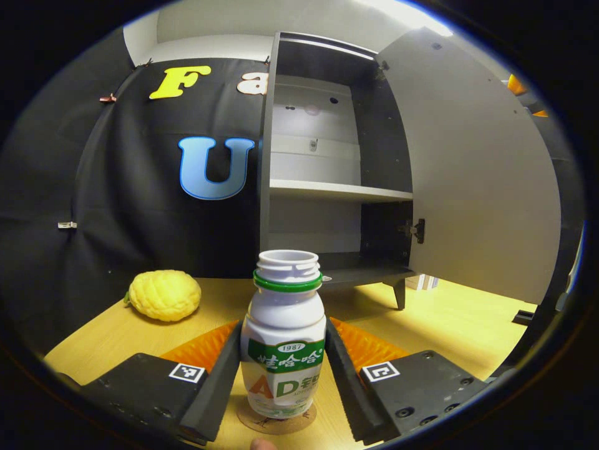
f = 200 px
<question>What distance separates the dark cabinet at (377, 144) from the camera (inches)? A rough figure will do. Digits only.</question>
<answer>23</answer>
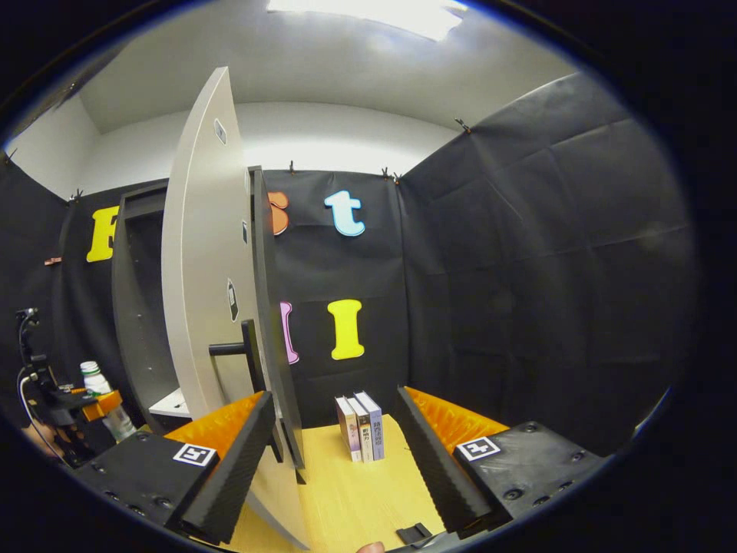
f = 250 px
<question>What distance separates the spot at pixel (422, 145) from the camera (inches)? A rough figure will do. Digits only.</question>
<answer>59</answer>
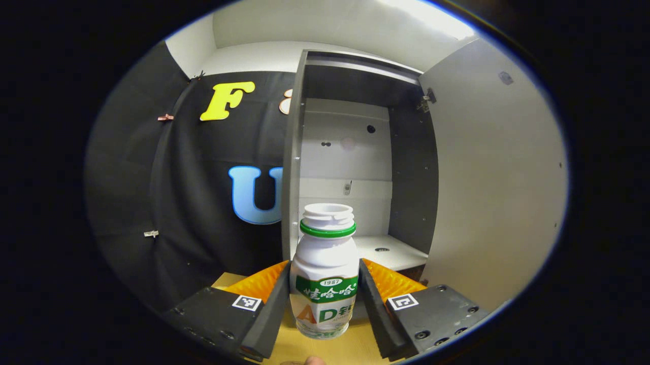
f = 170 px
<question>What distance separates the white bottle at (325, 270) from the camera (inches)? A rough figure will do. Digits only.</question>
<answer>4</answer>
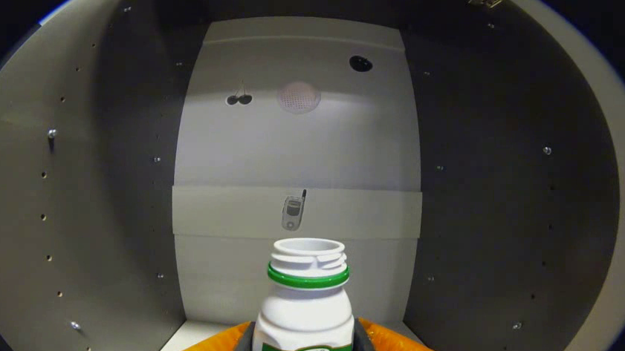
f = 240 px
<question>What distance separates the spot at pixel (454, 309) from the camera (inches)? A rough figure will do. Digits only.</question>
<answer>8</answer>
